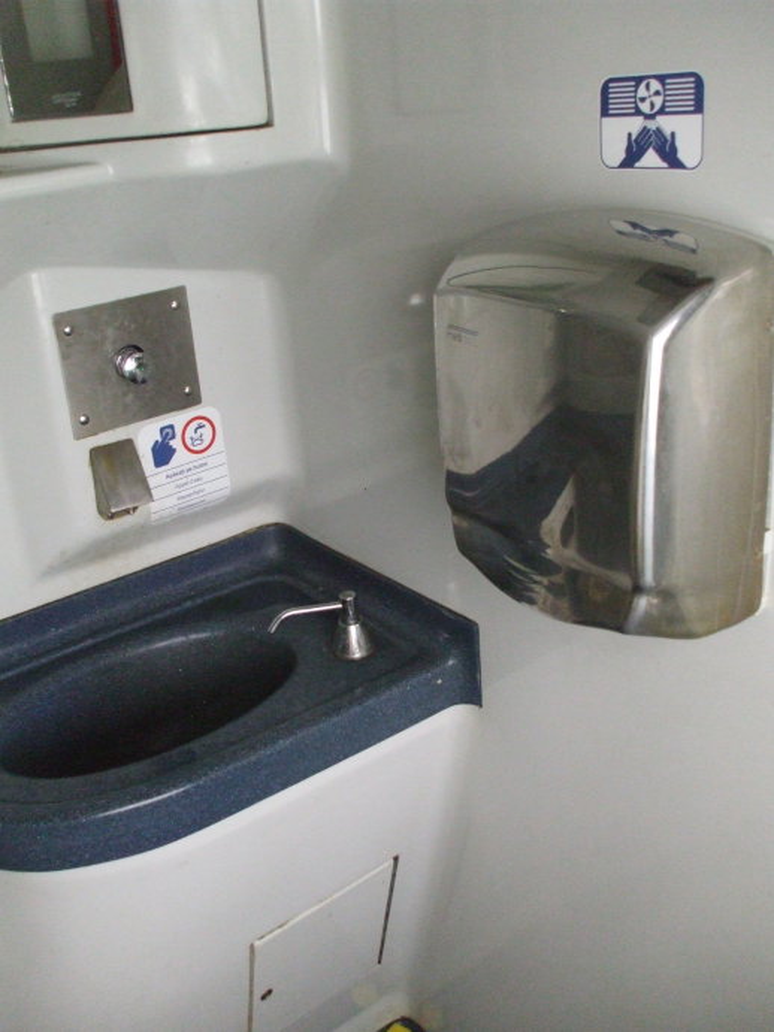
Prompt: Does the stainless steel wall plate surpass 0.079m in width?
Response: yes

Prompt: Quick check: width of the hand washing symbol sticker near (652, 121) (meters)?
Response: approx. 0.09m

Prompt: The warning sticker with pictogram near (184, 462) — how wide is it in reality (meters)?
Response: approx. 0.09m

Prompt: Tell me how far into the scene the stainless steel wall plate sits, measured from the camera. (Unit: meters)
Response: approx. 1.57m

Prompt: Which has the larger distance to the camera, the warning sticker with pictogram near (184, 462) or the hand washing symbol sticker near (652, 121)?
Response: the warning sticker with pictogram

